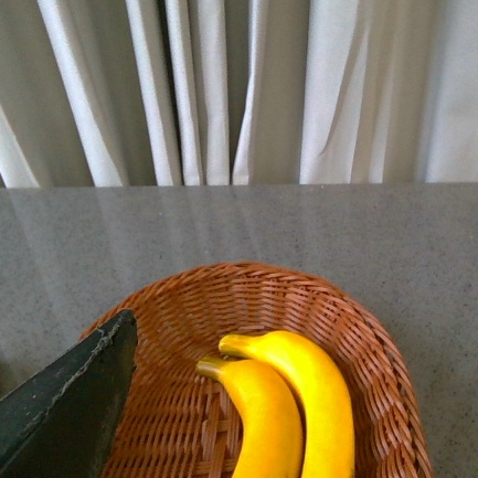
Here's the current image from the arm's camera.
**Question:** Need to align with the apple basket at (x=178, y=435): what's my horizontal and vertical correction in cm? Answer in a sentence.
**Answer:** To face the apple basket head-on, the hand should translate 8.2 centimetres left and 21.3 centimetres down.

**Question:** Per the end effector's camera, does it need to go up or down to point at the banana at (x=300, y=361)? Answer in a sentence.
**Answer:** In the camera picture, the vertical way to aim at the banana at (x=300, y=361) is down.

**Question:** What forward distance along the tool axis separates the fingertips from the banana at (x=300, y=361) in cm? Answer in a sentence.
**Answer:** Measured along the approach axis, the fingertips are short of the banana at (x=300, y=361) by 14.9 centimetres.

